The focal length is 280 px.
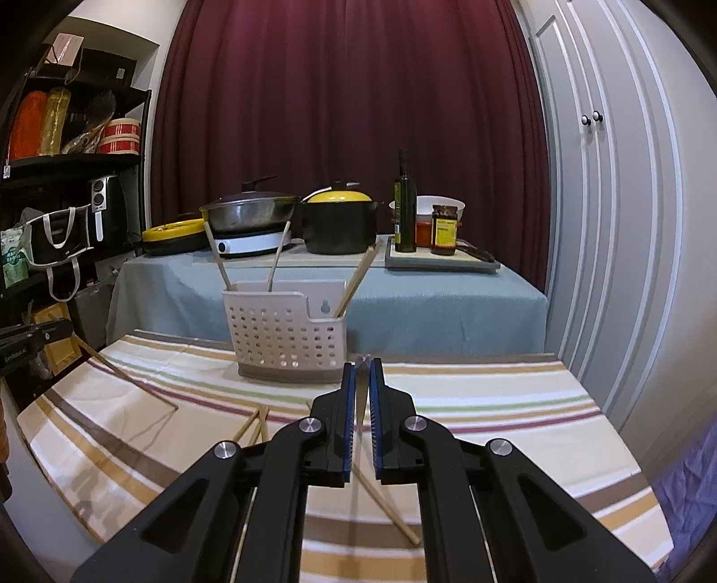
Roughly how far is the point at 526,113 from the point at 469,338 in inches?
32.45

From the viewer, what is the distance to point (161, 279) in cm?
65.8

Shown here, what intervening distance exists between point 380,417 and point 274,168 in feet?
3.925

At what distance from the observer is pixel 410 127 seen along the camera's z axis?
0.906 metres

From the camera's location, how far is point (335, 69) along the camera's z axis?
832mm

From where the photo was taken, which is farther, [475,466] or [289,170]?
[289,170]

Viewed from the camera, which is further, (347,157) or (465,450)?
(347,157)

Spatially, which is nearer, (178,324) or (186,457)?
(186,457)

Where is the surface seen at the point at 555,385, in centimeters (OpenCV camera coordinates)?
(31.8, 13.6, 35.6)

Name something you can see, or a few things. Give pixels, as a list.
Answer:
- chopstick (361, 404)

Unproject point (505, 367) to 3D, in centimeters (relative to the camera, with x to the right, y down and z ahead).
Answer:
(25.1, 11.2, 42.8)

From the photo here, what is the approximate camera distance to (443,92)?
0.804 meters

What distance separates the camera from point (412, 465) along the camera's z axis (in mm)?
67

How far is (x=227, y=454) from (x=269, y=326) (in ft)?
1.094

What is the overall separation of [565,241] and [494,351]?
622 millimetres

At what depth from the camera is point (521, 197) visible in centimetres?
78.1

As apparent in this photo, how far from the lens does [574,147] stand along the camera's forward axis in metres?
0.636

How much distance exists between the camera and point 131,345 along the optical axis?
48.7cm
